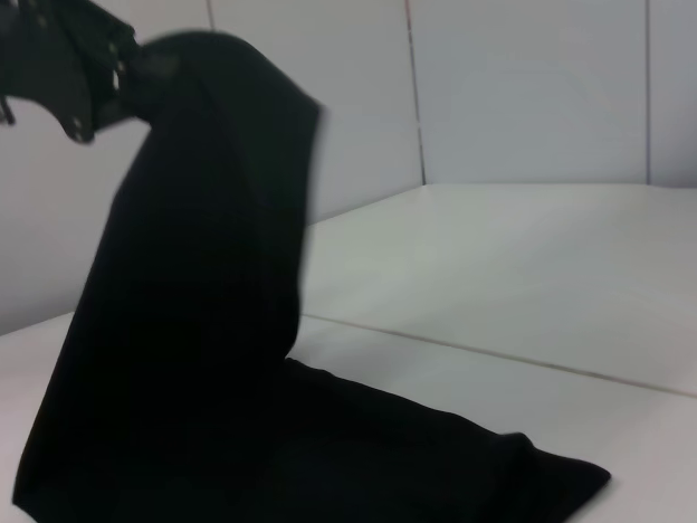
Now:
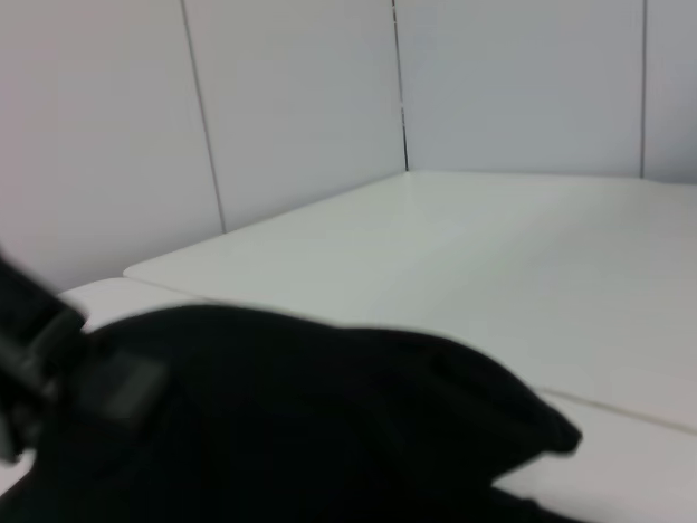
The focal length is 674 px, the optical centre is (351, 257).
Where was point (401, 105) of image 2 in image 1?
[417, 122]
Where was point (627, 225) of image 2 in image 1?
[631, 226]
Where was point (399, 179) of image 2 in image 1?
[416, 191]
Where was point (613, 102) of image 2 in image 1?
[618, 113]
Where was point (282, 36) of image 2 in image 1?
[304, 61]
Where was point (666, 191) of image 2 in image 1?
[670, 195]
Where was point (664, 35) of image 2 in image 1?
[662, 49]
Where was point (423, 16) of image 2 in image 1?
[436, 38]
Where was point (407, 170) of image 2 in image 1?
[424, 184]
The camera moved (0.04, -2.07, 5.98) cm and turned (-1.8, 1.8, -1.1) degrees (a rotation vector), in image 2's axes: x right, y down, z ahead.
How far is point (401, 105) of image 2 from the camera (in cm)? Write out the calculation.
Same point in image 1: (417, 122)
Lens distortion: small
Corrected for the turn = (417, 122) rotated by (1.8, -1.8, 1.1) degrees = (399, 101)
Parallax in y = 101 − 105 = -4 px, too small to triangulate
Depth ≈ 116.8 cm
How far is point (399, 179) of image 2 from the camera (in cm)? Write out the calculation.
Same point in image 1: (416, 191)
Lens distortion: small
Corrected for the turn = (416, 191) rotated by (1.8, -1.8, 1.1) degrees = (396, 171)
Parallax in y = 171 − 179 = -8 px, too small to triangulate
Depth ≈ 117.6 cm
